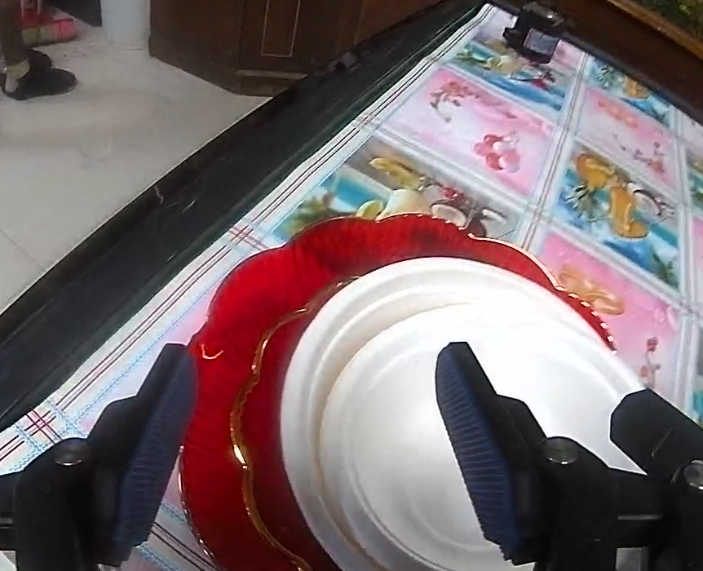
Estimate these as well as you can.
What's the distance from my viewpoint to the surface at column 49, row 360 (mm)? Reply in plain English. Close to 205 millimeters.
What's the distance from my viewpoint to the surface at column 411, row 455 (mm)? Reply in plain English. Close to 181 millimeters.
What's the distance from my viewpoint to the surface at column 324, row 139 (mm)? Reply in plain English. Close to 345 millimeters.
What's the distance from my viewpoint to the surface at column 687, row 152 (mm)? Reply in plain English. Close to 493 millimeters.
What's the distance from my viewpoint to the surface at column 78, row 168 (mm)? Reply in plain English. Close to 1263 millimeters.
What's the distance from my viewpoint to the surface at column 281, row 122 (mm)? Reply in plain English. Close to 345 millimeters.
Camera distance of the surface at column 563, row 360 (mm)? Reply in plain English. The surface at column 563, row 360 sits about 204 millimeters away.
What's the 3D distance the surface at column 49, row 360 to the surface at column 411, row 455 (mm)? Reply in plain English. Roughly 167 millimeters in a straight line.
